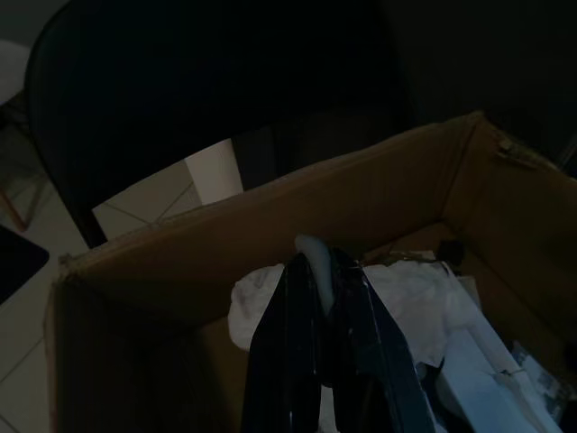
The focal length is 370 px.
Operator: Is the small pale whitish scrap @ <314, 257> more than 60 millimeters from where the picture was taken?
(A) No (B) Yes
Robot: B
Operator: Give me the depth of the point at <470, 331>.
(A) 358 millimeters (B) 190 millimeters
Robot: A
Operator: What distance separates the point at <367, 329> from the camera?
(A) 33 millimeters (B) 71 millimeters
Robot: B
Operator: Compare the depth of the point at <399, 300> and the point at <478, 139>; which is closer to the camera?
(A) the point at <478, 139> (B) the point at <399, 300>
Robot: B
